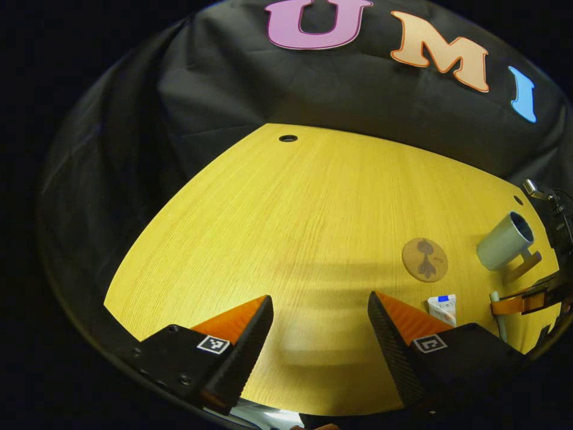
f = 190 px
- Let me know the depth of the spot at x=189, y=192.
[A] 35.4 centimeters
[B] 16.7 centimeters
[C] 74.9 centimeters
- [A]
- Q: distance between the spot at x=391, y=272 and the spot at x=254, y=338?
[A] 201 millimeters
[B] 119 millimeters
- [A]
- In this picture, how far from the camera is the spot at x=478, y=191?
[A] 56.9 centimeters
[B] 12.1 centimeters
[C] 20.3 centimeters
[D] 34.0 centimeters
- [D]
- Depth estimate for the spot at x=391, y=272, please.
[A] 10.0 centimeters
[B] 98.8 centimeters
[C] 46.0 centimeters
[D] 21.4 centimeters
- [D]
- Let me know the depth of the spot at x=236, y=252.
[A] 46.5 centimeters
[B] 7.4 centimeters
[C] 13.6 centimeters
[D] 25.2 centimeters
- [D]
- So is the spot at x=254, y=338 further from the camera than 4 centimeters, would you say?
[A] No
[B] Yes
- [B]
